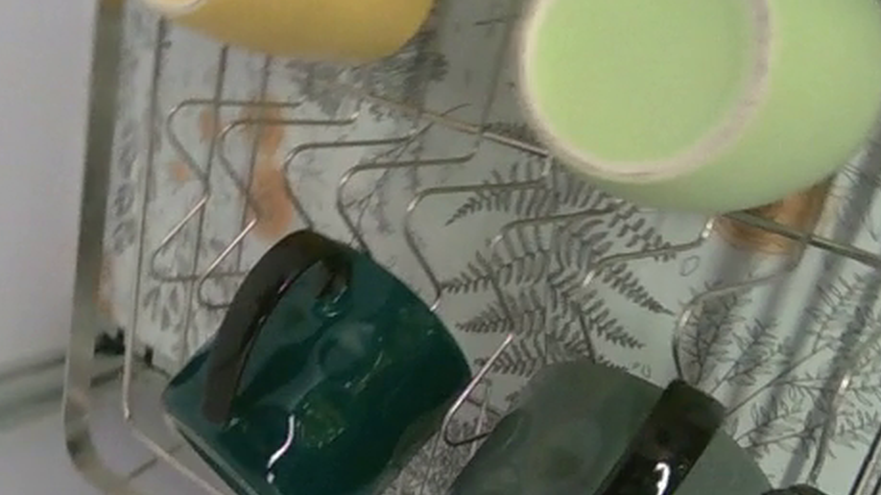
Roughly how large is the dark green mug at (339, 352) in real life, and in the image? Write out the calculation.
Physical size ≈ 8.9 cm
Edges: (228, 482), (401, 282)
Size in the image = √((401 − 228)² + (482 − 282)²) = 264 px
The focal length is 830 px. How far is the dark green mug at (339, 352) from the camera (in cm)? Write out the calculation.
Depth = focal length × physical size / size in the image = 830 × 8.9 / 264 = 28.0 cm
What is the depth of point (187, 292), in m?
0.49
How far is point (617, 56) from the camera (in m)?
0.18
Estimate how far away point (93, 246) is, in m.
0.36
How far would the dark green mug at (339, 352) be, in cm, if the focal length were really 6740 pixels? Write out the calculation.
Depth = focal length × physical size / size in the image = 6740 × 8.9 / 264 = 227.2 cm
